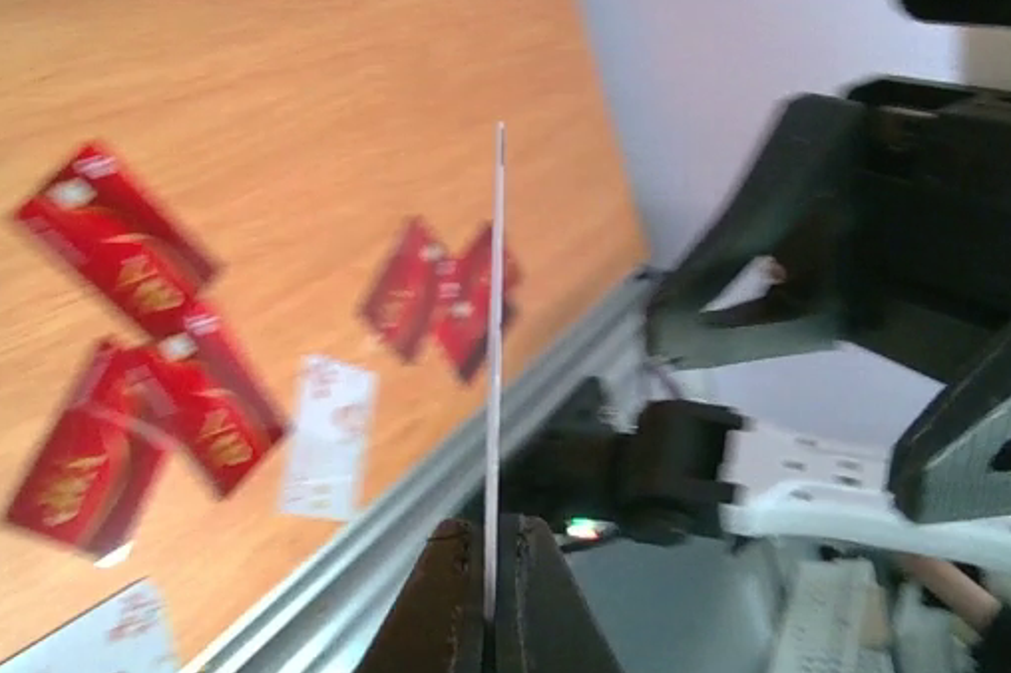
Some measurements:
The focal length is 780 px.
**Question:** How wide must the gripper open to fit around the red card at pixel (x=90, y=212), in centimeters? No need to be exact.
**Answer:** approximately 5 centimeters

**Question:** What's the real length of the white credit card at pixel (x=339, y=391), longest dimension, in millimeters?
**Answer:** approximately 84 millimeters

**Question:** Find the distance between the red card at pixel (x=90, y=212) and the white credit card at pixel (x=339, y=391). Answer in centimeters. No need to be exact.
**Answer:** approximately 16 centimeters

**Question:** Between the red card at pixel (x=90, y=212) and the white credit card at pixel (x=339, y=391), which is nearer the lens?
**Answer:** the red card

